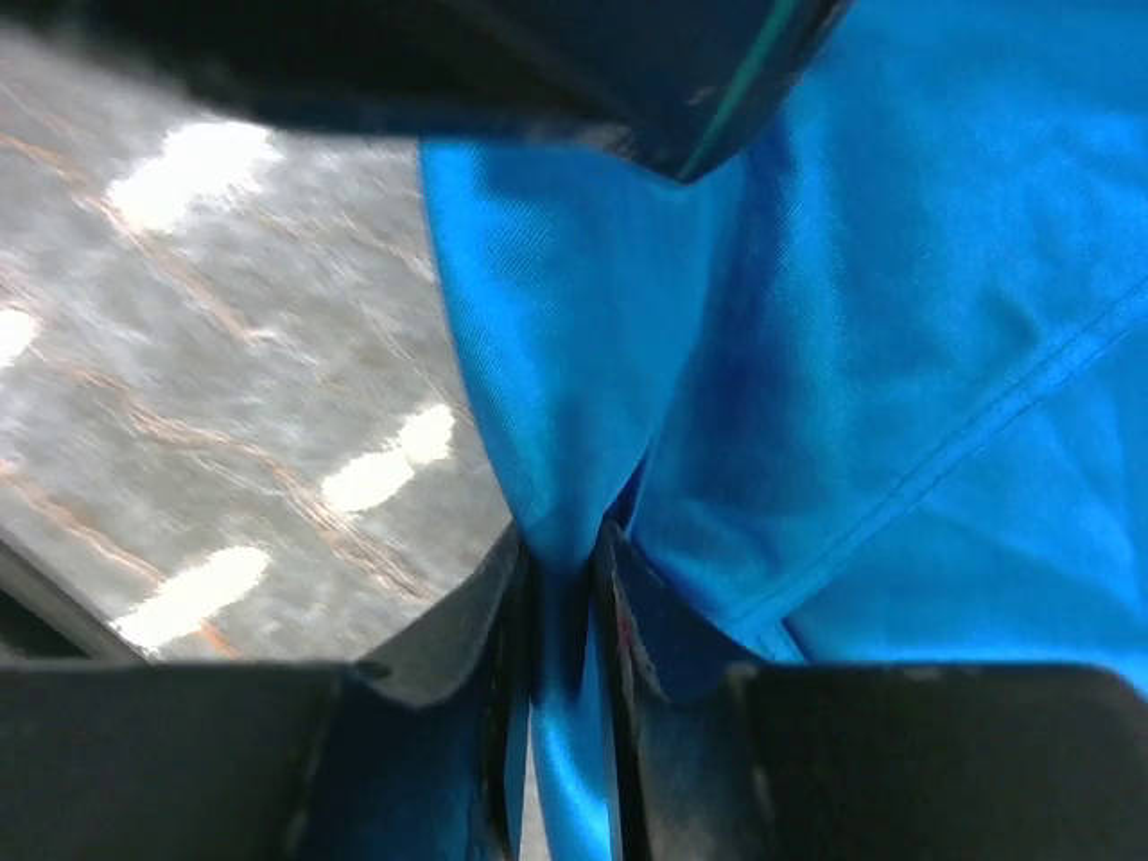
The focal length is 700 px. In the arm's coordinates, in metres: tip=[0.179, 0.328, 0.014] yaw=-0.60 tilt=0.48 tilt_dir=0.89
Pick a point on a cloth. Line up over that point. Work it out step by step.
Cloth: at (854, 350)
Where the gripper would land: (561, 530)
Error right in the image ~ 0.056 m
Error up in the image ~ 0.040 m
Image right, in the arm's axes = (cos(yaw), sin(yaw)) = (cos(-0.60), sin(-0.60)) = (0.825, -0.565)
Image up, in the arm's axes = (-sin(yaw), cos(yaw)) = (0.565, 0.825)
Move = error right * image right + error up * image up = 0.056 * (0.825, -0.565) + 0.040 * (0.565, 0.825) = (0.069, 0.001) m
Target = tip + move = (0.179, 0.328) + (0.069, 0.001) = (0.248, 0.329) m
Length of the move = sqrt(0.069**2 + 0.001**2) = 0.069 m
Lined up before the move (within 0.02 m)? 0.069 >= 0.02, so no
